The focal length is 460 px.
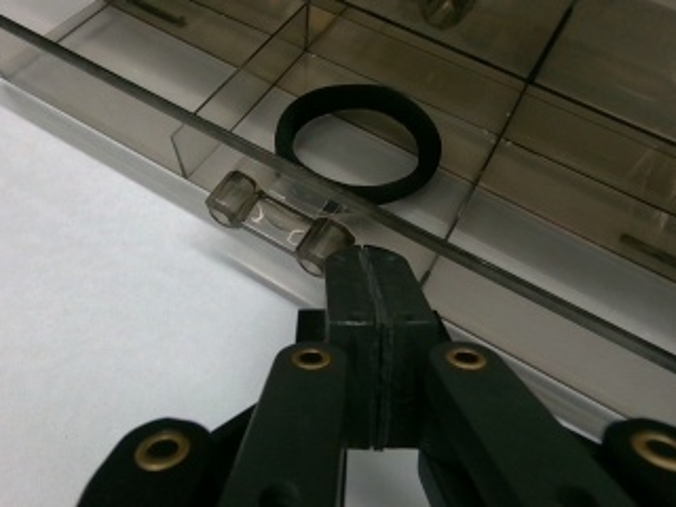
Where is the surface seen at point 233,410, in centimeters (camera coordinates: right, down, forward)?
(-2.4, 3.6, 10.4)

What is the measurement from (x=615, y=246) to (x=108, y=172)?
148mm

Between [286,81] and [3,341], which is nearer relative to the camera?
[3,341]

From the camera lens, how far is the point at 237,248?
0.12 meters

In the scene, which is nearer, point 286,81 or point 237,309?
point 237,309

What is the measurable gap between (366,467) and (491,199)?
0.08 meters

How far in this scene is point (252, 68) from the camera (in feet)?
0.48

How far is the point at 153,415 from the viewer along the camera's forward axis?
102 millimetres

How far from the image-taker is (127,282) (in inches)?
4.61

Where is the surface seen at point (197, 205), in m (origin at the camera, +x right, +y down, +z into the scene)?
(-0.040, -0.014, 0.130)

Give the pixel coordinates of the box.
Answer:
(529, 127)

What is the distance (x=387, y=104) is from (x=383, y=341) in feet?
0.31

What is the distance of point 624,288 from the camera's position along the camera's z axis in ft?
0.42

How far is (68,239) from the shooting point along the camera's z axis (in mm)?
122

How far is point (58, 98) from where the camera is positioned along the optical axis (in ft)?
0.44

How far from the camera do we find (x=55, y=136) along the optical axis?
0.14 metres

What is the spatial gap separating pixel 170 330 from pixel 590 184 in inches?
4.99

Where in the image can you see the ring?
[360,144]

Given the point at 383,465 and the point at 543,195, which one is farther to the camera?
the point at 543,195
